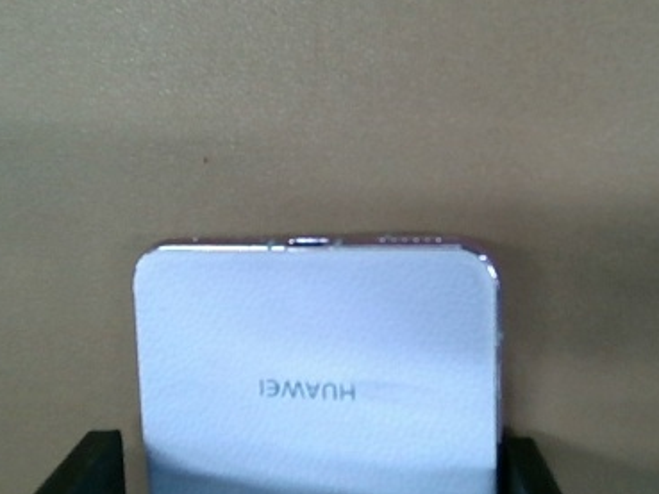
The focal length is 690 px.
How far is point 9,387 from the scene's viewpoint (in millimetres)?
169

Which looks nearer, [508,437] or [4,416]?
[508,437]

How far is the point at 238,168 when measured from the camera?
152 millimetres

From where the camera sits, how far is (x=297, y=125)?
149mm

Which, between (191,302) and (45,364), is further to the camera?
(45,364)

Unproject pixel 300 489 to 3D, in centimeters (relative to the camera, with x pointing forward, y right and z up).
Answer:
(14.6, -0.6, -5.0)

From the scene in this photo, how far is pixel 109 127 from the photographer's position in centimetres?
15.5

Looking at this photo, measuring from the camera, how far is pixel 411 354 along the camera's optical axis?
0.139 m

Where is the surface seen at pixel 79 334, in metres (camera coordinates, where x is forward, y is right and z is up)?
(0.164, -0.058, -0.020)

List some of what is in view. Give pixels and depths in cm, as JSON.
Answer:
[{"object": "phone", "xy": [315, 382], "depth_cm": 14.3}]

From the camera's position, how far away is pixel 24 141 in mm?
159

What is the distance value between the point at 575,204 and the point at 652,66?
1.26 inches

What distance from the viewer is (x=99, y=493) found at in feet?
0.472

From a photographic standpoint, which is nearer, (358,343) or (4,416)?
(358,343)

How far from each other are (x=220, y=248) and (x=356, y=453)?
50 millimetres

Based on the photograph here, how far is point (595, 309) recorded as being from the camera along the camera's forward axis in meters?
0.145

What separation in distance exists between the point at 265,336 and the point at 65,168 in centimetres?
6.1
